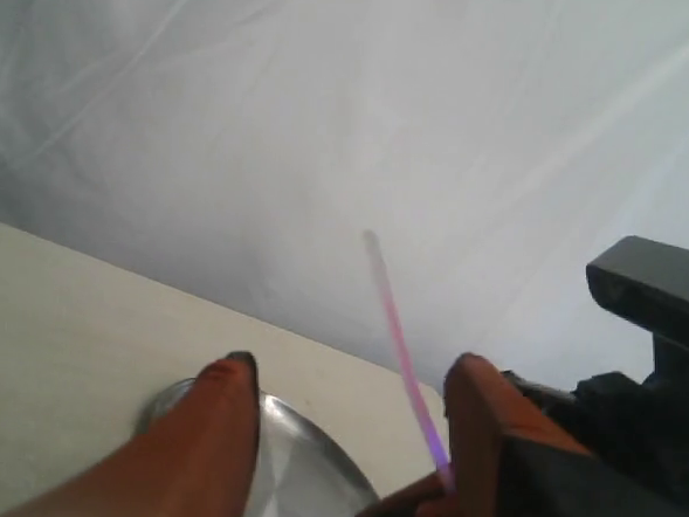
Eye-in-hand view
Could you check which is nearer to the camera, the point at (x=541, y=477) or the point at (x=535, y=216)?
the point at (x=541, y=477)
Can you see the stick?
yes
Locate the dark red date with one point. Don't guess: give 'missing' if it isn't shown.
missing
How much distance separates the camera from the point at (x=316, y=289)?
about 102.5cm
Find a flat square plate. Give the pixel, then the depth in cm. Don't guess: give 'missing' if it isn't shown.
missing
